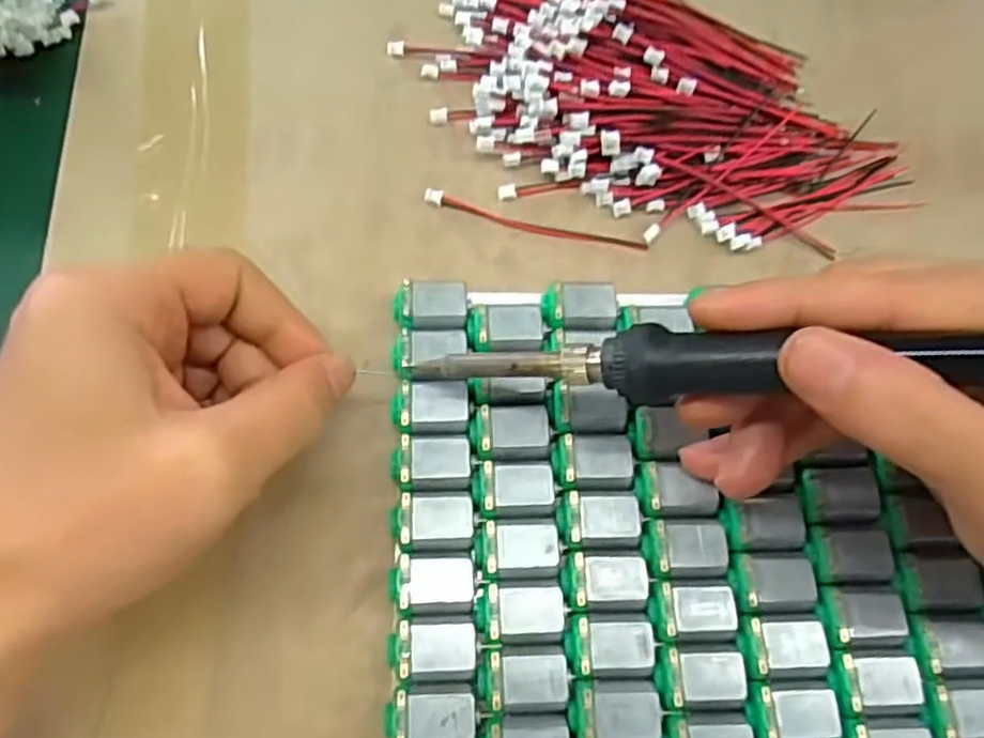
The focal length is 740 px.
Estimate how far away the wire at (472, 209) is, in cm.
29.6
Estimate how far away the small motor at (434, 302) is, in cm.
27.3
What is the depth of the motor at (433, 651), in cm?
23.2
